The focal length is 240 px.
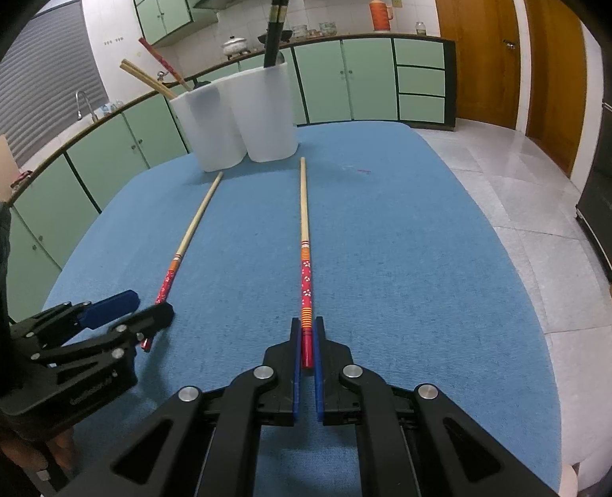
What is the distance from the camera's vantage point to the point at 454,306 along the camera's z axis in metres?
0.121

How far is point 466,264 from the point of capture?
0.455ft

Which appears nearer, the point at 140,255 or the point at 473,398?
the point at 473,398

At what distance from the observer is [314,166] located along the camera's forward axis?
0.265 metres

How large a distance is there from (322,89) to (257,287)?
1942 millimetres

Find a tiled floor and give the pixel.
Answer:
[504, 159]

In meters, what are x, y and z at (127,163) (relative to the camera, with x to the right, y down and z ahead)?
(-1.179, -0.585, 1.221)

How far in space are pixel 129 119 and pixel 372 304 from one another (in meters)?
1.836

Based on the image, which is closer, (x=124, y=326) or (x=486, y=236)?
(x=124, y=326)

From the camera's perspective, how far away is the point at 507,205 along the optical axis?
2.897ft

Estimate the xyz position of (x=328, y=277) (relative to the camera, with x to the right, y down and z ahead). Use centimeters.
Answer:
(1.4, 1.8, 15.4)

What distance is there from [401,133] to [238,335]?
1.094 ft

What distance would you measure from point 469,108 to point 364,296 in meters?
2.698

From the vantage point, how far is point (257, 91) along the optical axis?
22.6cm

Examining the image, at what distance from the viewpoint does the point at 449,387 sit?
90 mm

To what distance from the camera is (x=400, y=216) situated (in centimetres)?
18.2

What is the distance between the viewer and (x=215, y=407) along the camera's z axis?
0.061 meters

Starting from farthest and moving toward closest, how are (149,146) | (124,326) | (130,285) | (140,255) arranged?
1. (149,146)
2. (140,255)
3. (130,285)
4. (124,326)
